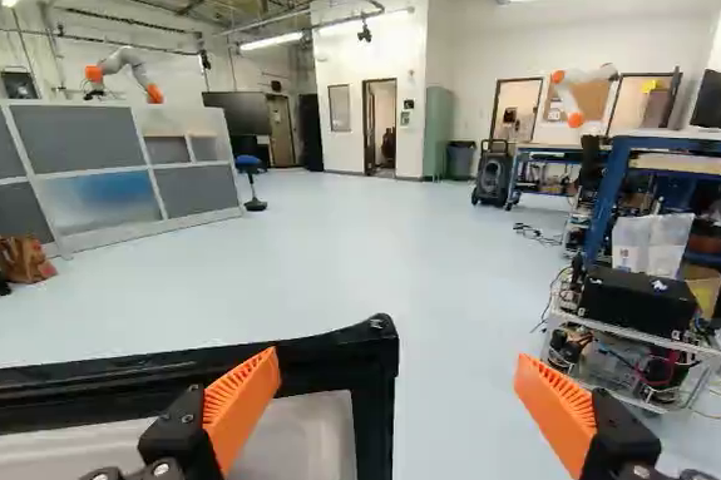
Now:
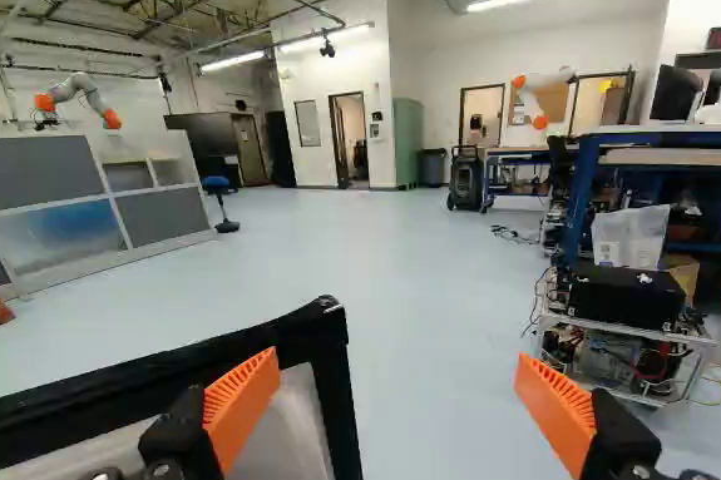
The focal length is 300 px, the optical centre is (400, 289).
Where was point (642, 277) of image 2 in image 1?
[657, 284]
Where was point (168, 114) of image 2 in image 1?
[206, 91]
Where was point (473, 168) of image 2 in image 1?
[501, 163]
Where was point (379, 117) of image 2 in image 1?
[411, 105]
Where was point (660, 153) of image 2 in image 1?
[692, 161]
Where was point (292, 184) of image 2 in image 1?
[320, 168]
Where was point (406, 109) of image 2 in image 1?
[439, 99]
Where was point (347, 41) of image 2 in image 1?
[385, 27]
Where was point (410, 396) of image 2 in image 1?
[416, 379]
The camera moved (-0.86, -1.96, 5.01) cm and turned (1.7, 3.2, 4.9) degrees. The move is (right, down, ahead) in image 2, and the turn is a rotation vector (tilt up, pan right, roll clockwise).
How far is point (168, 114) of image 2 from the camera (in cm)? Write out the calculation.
Same point in image 1: (206, 91)
Lens distortion: small
Corrected for the turn = (206, 91) rotated by (-1.7, -3.2, -4.9) degrees = (169, 114)
Disparity in x = 169 - 168 = 1 px, too small to triangulate
Depth ≈ 749.6 cm
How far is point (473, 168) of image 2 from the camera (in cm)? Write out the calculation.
Same point in image 1: (501, 163)
Lens distortion: small
Corrected for the turn = (501, 163) rotated by (-1.7, -3.2, -4.9) degrees = (471, 168)
Disparity in x = 471 - 473 = -2 px, too small to triangulate
Depth ≈ 475.6 cm
